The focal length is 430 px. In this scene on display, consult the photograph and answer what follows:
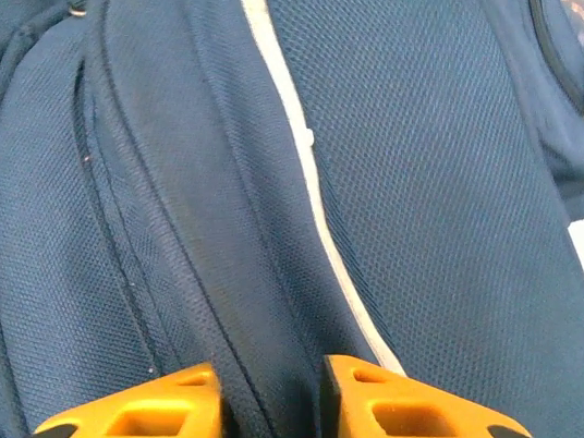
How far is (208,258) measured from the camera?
91 mm

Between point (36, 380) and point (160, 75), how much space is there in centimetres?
8.0

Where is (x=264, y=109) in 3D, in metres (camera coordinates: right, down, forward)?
(-0.007, -0.029, 0.115)

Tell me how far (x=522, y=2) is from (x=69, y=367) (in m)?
0.23

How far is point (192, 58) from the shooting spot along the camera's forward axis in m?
0.11

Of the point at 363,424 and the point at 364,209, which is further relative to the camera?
the point at 364,209

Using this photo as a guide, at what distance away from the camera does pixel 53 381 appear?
0.10 m

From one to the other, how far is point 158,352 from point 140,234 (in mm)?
30

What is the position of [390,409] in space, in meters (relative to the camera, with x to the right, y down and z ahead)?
(0.016, 0.031, 0.071)

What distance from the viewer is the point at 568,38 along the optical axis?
208 mm

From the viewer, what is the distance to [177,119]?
0.333 ft

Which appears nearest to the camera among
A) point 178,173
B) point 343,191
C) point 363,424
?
point 363,424

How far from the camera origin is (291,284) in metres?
0.11

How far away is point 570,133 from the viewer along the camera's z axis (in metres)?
0.19

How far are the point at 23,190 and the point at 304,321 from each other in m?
0.08

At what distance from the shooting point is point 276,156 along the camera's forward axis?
11.4 centimetres

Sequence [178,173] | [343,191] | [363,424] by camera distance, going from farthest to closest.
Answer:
[343,191] > [178,173] > [363,424]

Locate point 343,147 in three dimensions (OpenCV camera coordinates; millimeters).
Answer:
(15, -21, 125)

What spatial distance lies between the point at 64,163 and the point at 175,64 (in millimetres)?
39

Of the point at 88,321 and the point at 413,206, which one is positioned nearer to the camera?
the point at 88,321

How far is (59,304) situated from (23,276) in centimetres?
1.2

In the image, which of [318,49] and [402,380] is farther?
[318,49]

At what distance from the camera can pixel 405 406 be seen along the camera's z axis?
0.07 meters
